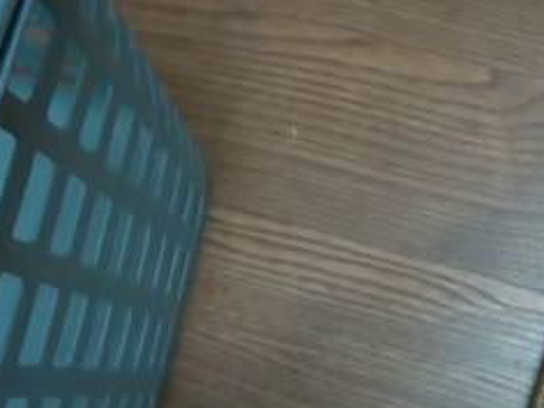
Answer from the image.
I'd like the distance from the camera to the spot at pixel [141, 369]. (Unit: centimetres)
37.2

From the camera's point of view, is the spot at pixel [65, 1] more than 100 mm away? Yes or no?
yes

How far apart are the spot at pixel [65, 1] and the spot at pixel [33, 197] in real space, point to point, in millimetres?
59

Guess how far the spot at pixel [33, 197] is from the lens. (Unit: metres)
0.249

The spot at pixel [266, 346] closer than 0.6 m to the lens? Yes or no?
yes

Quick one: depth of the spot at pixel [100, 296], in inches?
12.3

